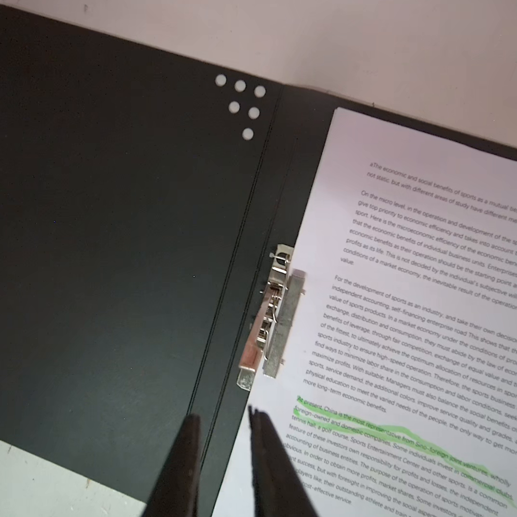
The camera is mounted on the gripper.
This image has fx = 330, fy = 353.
Side offset from my fingertips to the metal clip at (269, 319) in cm? Return JSON. Positive means right. Answer: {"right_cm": 3.7}
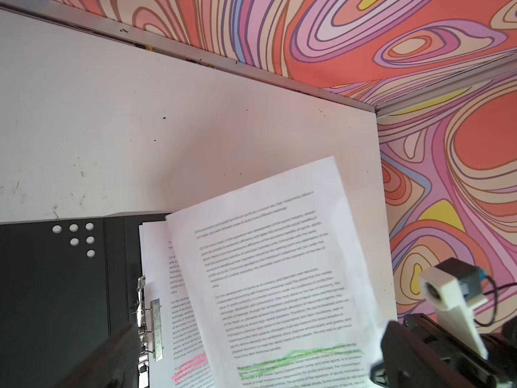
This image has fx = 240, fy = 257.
Side offset from my fingertips to the metal clip at (147, 326) in cm? Return JSON. Use signs: + is right. Answer: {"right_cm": -13.8}
